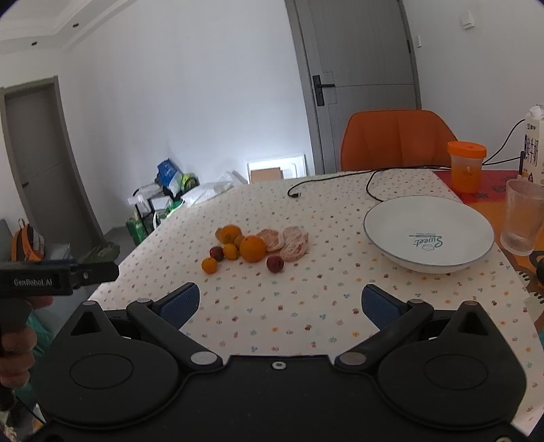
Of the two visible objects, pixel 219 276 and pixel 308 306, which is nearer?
pixel 308 306

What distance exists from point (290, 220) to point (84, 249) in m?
2.764

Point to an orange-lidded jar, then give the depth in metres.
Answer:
(466, 167), 0.445 metres

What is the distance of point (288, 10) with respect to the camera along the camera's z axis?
1.364m

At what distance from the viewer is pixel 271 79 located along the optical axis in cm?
167.4

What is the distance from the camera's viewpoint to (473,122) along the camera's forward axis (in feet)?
3.042

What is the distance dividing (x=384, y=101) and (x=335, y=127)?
17.17 inches

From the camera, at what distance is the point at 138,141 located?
80.38 inches

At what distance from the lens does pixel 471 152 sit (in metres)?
0.421

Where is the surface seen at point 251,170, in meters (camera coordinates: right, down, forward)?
(-0.220, -0.431, 1.995)

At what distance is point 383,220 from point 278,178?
5.318 ft

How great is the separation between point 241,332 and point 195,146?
2019 mm

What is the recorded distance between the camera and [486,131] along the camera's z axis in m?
0.832

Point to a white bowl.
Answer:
(384, 221)

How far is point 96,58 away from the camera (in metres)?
1.650

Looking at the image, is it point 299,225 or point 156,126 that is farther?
point 156,126

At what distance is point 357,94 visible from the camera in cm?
161.4

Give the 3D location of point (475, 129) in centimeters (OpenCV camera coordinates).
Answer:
(98.6, -47.7, 92.3)

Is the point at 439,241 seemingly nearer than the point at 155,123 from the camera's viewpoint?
Yes

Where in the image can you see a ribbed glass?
[522, 218]
